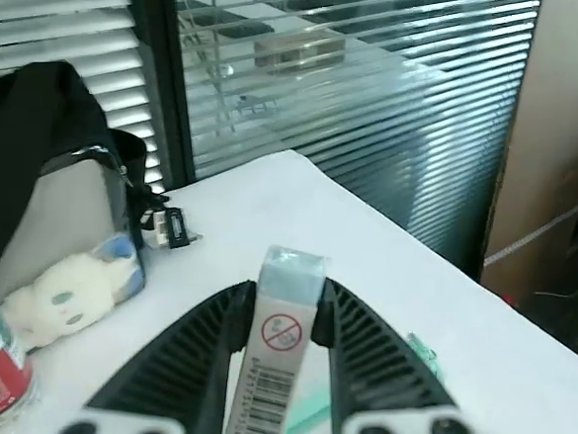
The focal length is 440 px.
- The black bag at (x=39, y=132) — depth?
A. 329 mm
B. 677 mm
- A
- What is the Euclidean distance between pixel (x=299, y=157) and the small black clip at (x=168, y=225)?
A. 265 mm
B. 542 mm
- A
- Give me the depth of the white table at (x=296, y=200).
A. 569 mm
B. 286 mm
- A
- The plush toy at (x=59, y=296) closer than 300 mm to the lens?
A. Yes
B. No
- B
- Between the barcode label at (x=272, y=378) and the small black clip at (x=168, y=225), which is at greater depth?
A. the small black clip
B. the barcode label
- A
